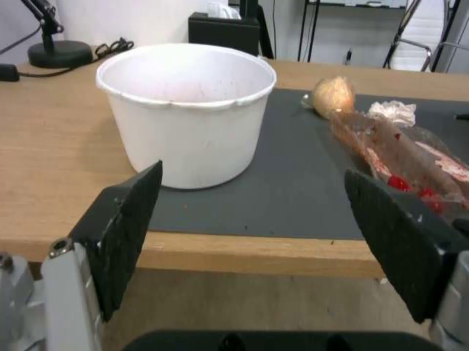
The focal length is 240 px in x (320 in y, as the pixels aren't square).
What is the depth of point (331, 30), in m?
2.841
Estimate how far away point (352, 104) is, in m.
0.476
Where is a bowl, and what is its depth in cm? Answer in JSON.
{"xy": [185, 112], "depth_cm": 24.1}
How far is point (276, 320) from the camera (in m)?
1.056
